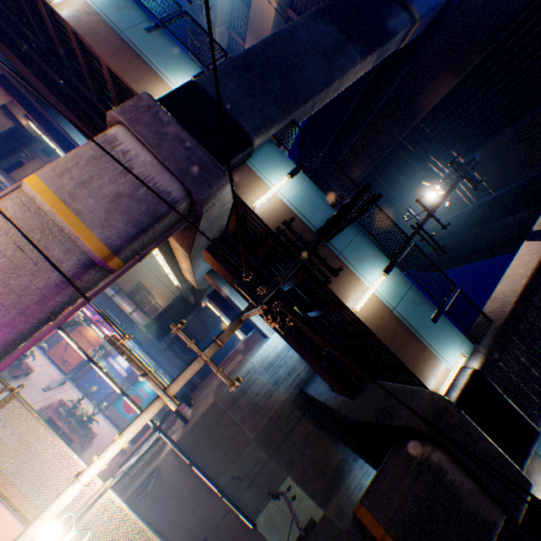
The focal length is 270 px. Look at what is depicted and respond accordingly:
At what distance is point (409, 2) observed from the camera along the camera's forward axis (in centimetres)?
1260

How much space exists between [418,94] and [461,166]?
24.1 ft

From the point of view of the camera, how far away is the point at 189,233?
10.0m

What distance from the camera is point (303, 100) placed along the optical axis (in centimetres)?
1018

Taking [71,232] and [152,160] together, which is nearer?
[71,232]

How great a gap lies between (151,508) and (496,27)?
29.3 m

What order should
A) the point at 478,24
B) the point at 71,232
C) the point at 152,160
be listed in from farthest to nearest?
1. the point at 478,24
2. the point at 152,160
3. the point at 71,232

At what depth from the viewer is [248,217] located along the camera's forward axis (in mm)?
10719

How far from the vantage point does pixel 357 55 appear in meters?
11.2

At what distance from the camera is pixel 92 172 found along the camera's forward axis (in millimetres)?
7809

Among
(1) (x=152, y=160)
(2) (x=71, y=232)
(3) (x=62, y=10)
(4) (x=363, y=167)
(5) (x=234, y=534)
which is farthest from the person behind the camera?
(4) (x=363, y=167)

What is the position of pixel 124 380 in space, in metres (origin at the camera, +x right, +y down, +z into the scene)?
(-13.74, 10.39, 25.48)

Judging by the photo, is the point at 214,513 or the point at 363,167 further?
the point at 363,167

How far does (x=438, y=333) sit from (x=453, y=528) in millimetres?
5652

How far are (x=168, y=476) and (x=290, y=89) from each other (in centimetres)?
1949

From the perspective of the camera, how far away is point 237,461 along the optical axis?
1549 cm

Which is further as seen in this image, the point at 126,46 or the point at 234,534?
the point at 234,534

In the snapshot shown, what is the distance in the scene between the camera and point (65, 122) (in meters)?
17.6

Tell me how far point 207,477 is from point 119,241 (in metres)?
12.8

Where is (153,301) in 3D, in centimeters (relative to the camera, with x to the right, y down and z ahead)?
(-2036, 536, 4703)

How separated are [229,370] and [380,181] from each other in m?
21.0

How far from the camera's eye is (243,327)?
92.4ft

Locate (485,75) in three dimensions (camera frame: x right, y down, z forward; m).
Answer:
(12.17, -11.02, 15.30)
